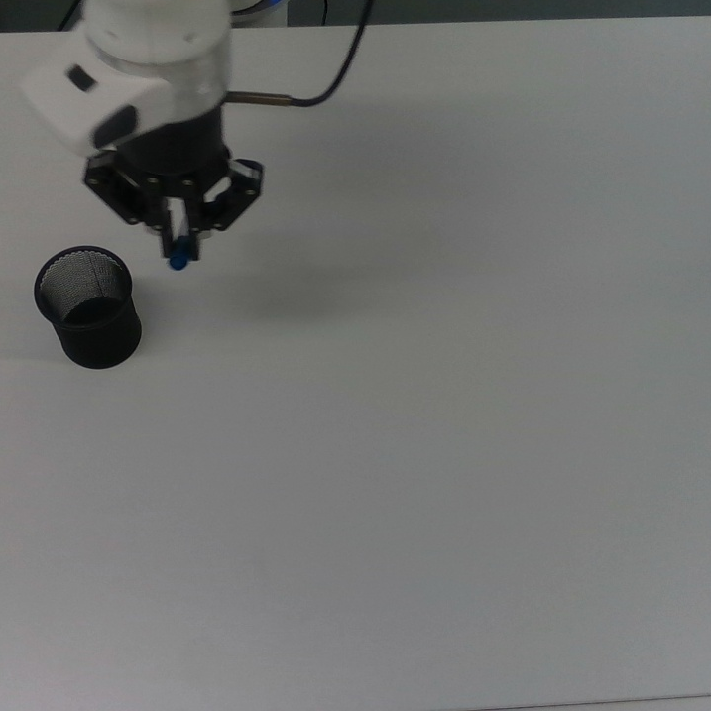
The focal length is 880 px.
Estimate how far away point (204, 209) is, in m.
0.69
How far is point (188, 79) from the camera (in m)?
0.53
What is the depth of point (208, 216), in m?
0.68
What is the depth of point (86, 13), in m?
0.51
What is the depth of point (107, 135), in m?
0.53
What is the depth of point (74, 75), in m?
0.53
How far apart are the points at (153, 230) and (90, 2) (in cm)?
22.8
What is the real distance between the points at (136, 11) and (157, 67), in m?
0.04
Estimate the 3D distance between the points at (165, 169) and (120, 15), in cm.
12.4
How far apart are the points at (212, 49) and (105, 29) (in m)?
0.06
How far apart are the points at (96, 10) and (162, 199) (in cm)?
18.8
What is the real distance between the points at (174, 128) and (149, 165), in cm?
3.9
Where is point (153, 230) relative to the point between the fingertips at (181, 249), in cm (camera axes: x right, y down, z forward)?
-1.9, -1.2, -2.9
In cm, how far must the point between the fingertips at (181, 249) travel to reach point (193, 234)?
3.9
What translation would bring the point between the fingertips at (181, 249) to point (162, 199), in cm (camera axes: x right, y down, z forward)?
-0.7, -3.0, -6.2
